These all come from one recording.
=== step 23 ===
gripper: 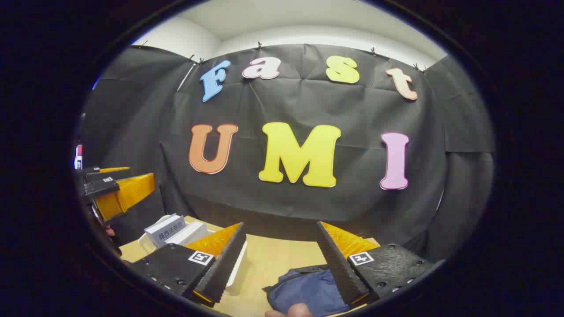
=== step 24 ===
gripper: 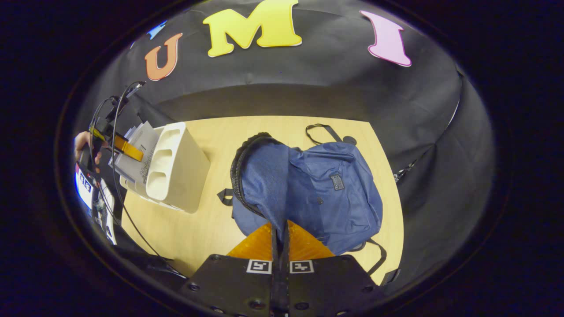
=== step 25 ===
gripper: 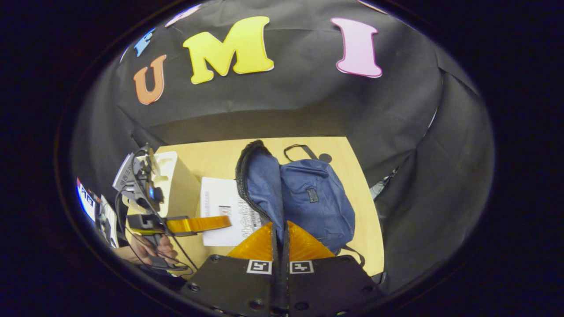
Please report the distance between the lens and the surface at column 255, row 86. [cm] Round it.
42 cm
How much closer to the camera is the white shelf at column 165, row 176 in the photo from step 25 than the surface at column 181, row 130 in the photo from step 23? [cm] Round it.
28 cm
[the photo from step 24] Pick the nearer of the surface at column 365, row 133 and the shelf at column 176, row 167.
the shelf at column 176, row 167
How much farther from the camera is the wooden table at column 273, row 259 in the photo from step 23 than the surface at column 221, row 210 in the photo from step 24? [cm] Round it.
8 cm
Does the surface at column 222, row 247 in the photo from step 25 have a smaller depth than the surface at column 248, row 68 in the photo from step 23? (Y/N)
Y
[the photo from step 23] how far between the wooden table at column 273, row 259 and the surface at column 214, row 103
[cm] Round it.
90 cm
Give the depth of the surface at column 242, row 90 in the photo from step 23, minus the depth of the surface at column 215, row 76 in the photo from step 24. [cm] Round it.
27 cm
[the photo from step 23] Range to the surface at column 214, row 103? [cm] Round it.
65 cm
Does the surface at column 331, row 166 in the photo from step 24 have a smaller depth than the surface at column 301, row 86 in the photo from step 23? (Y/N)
Y
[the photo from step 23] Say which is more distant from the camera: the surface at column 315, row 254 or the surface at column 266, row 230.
the surface at column 266, row 230
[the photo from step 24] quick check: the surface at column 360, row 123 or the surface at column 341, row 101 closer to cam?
the surface at column 341, row 101
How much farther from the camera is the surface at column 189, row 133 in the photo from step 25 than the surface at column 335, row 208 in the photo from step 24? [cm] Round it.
29 cm
